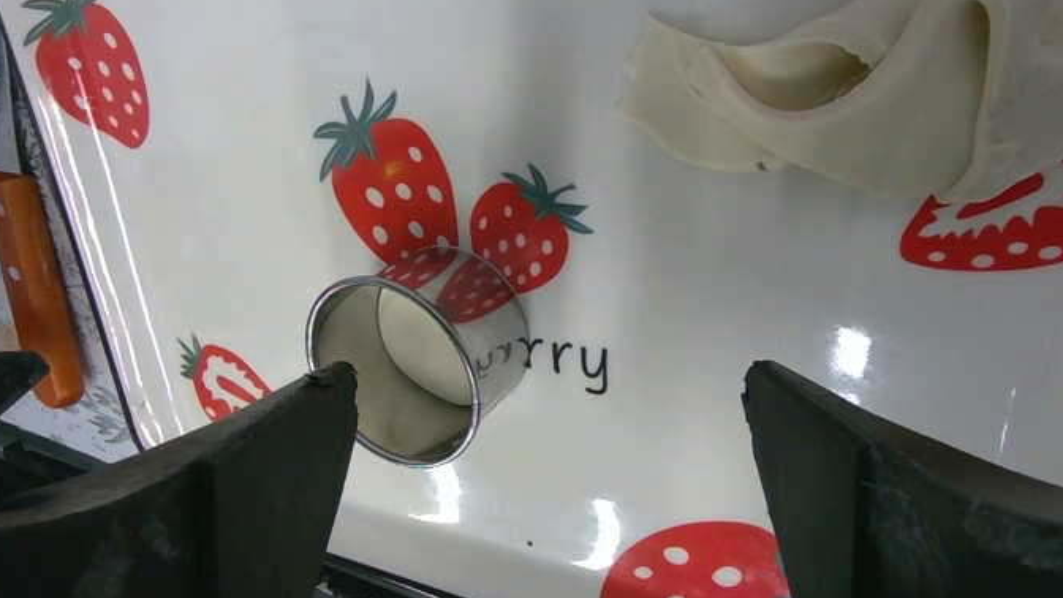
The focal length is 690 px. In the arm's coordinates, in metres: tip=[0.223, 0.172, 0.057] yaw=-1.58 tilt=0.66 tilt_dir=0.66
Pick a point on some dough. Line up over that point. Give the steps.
Dough: at (968, 111)
Where the gripper would land: (631, 298)
Offset right in the image ≈ 0.072 m
Offset up in the image ≈ 0.057 m
Image right, in the arm's axes = (cos(yaw), sin(yaw)) = (cos(-1.58), sin(-1.58)) = (-0.009, -1.000)
Image up, in the arm's axes = (-sin(yaw), cos(yaw)) = (1.000, -0.009)
Move = offset right × image right + offset up × image up = 0.072 × (-0.009, -1.000) + 0.057 × (1.000, -0.009) = (0.056, -0.073) m
Goal = tip + move = (0.223, 0.172) + (0.056, -0.073) = (0.279, 0.099) m
Distance to move = √(0.056² + (-0.073)²) = 0.092 m
Lined up before the move (within 0.02 m)? 0.092 ≥ 0.02, so no
